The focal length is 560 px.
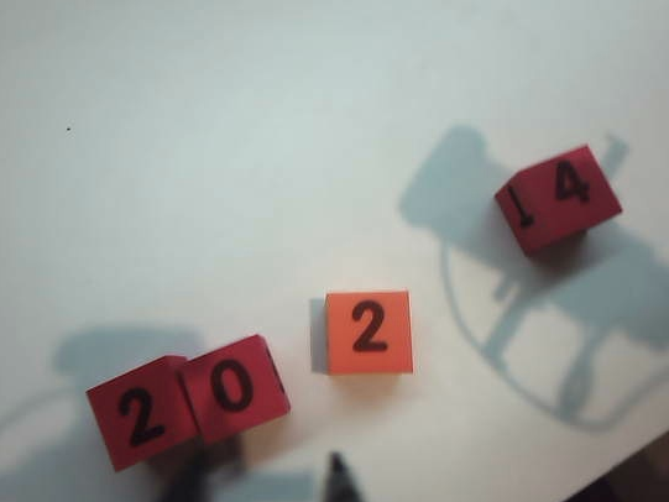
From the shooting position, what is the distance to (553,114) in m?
0.429

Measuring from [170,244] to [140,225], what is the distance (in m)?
0.026

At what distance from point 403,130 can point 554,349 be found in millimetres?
190

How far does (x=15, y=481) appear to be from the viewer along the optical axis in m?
0.363

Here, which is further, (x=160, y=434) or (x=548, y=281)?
(x=548, y=281)

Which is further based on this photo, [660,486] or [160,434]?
[660,486]

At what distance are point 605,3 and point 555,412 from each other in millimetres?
321

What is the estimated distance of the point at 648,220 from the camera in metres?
0.413

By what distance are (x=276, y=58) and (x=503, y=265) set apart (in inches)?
9.11

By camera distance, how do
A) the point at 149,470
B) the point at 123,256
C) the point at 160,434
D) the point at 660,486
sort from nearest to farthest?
1. the point at 160,434
2. the point at 149,470
3. the point at 123,256
4. the point at 660,486

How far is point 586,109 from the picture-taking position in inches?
16.98

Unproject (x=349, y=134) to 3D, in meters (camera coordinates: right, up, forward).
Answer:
(0.011, 0.088, 0.421)

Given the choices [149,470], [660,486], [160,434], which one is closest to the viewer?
[160,434]

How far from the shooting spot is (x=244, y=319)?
1.275 feet

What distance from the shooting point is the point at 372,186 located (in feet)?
1.354

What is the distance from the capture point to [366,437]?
0.374 m

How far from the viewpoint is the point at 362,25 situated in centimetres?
44.2

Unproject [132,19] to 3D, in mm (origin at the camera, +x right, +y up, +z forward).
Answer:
(-157, 181, 437)

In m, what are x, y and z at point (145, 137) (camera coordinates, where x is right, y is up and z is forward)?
(-0.141, 0.084, 0.416)

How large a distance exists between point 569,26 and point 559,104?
0.068 m

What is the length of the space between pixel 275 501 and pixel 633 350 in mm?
262

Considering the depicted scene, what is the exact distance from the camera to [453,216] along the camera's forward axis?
1.343 ft

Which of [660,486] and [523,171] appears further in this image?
[660,486]
